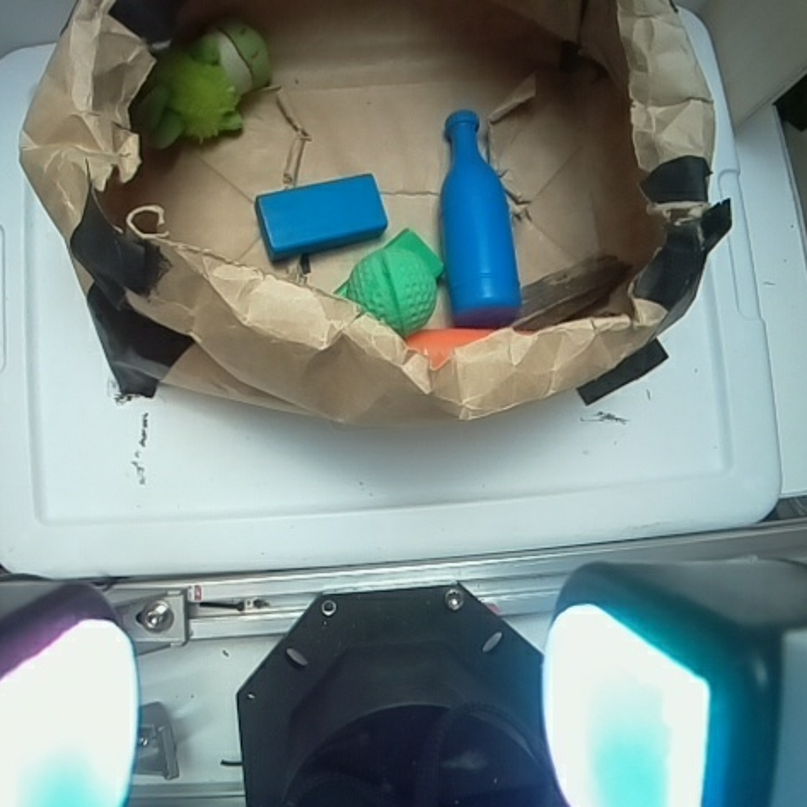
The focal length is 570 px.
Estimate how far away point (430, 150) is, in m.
0.299
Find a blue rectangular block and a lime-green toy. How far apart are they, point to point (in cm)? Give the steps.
Blue rectangular block: pixel (326, 214), depth ≈ 28.3 cm
Lime-green toy: pixel (195, 89), depth ≈ 27.2 cm
Difference in the image plane ≈ 8.9 cm
Depth difference = 28.3 - 27.2 = 1.1 cm
Straight-line distance = √(difference in the image plane² + depth difference²) = √(8.9² + 1.1²) = 9.0 cm
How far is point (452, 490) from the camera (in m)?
0.300
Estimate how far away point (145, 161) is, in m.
0.300
